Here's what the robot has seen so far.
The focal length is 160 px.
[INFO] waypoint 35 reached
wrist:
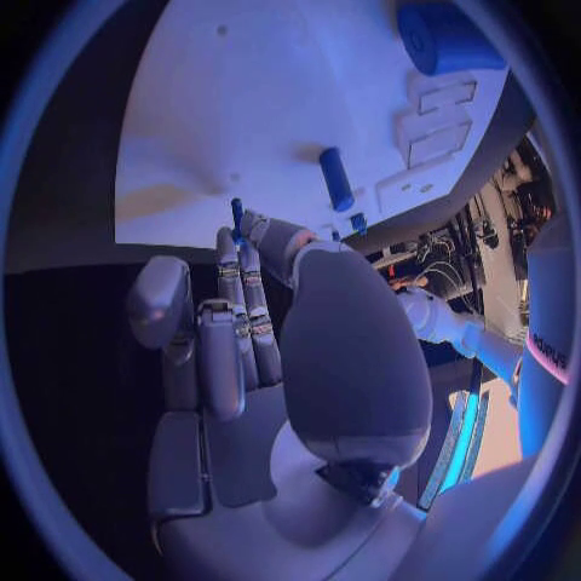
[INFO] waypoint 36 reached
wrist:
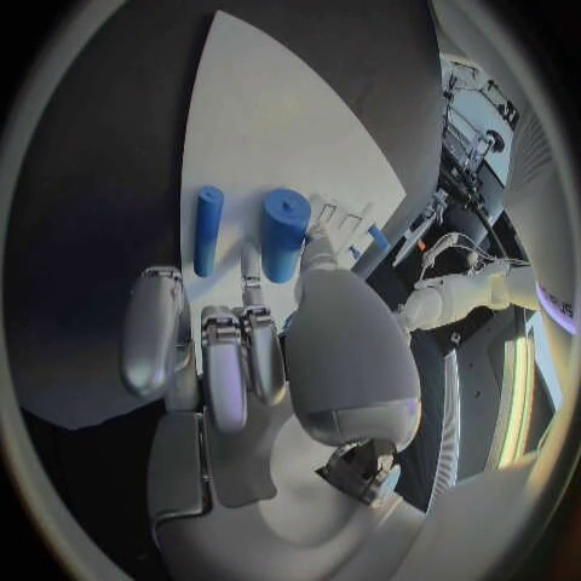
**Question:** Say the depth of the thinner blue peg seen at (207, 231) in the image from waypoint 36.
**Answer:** 0.082m

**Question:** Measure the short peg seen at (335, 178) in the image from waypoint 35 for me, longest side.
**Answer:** 0.043m

